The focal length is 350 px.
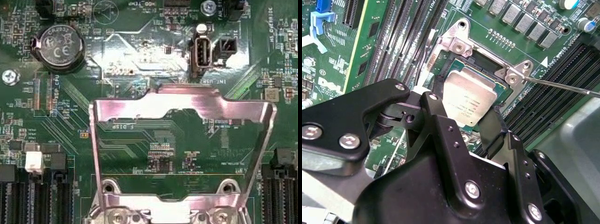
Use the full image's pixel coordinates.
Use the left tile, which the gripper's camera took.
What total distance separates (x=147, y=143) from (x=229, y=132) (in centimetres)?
3.9

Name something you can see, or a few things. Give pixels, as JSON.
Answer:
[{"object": "cpu cover", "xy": [181, 106]}]

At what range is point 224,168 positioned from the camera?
164 millimetres

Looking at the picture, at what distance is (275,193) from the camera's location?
15.9cm

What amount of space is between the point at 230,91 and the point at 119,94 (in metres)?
0.053

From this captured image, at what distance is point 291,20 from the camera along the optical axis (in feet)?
0.580

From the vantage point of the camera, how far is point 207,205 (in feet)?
0.513

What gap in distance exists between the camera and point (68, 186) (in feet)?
0.518

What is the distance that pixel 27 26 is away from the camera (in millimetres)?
172

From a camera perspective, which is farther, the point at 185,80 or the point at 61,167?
the point at 185,80

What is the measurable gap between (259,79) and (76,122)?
9.0cm

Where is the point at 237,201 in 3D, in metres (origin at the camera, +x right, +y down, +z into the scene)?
(0.041, 0.041, 0.159)

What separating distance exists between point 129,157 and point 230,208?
0.168 feet

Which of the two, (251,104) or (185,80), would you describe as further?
(185,80)

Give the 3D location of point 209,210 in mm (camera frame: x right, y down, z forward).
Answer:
(27, 44, 155)

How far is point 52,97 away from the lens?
167 mm

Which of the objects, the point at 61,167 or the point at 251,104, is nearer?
the point at 251,104

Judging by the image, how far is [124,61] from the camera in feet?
0.560
